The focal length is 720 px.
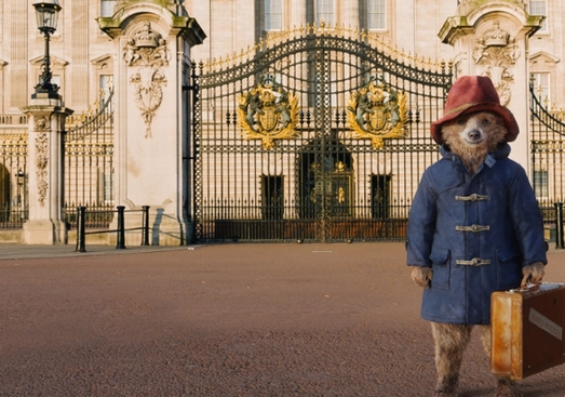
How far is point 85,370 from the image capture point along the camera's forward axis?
4.96 m

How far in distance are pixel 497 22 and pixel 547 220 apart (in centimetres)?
862

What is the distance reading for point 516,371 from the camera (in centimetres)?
369

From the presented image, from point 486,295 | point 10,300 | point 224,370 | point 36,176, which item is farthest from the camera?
point 36,176

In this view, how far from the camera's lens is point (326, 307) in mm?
7435

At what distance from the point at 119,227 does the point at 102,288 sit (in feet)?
17.9

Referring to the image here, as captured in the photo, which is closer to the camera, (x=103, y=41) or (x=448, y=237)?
(x=448, y=237)

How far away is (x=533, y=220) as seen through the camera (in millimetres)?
3981

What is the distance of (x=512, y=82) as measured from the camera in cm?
1486

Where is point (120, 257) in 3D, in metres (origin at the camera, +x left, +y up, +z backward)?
(2.84, -1.04, -12.80)

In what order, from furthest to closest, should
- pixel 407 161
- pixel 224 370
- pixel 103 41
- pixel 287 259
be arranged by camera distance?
pixel 103 41 → pixel 407 161 → pixel 287 259 → pixel 224 370

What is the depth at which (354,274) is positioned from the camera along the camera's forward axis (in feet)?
33.8

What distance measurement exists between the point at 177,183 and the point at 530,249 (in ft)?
37.6

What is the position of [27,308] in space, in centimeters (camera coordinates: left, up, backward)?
(260, -112, -746)

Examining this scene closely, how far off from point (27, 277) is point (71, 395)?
20.2ft

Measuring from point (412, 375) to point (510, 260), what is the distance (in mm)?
1174

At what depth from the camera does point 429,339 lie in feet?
19.3

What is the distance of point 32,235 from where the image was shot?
1585 centimetres

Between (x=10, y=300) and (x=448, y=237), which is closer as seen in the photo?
(x=448, y=237)

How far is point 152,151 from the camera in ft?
49.2

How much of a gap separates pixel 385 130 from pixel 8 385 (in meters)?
12.4

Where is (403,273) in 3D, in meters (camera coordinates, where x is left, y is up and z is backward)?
(-1.74, -1.07, -10.39)

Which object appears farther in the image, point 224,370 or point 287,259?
point 287,259
